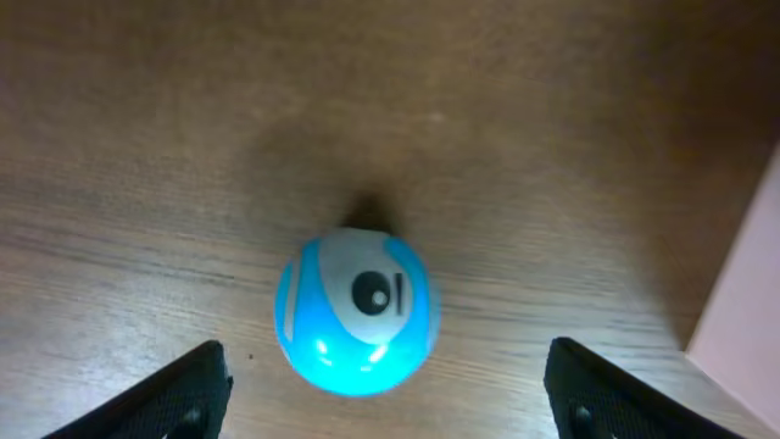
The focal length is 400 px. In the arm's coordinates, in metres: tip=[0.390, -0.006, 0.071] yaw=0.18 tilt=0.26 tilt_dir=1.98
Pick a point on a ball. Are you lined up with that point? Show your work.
Ball: pixel (356, 306)
Spot straight below the gripper: (394, 312)
Error right in the image ≈ -0.012 m
Error up in the image ≈ 0.002 m
Image right, in the arm's axes = (cos(yaw), sin(yaw)) = (cos(0.18), sin(0.18)) = (0.984, 0.179)
Image up, in the arm's axes = (-sin(yaw), cos(yaw)) = (-0.179, 0.984)
Move = error right · image right + error up · image up = -0.012 · (0.984, 0.179) + 0.002 · (-0.179, 0.984) = (-0.012, 0.000) m
Target = tip + move = (0.390, -0.006) + (-0.012, 0.000) = (0.378, -0.006) m
Distance to move = √((-0.012)² + 0.000²) = 0.012 m
Lined up (within 0.02 m)? 0.012 < 0.02, so yes
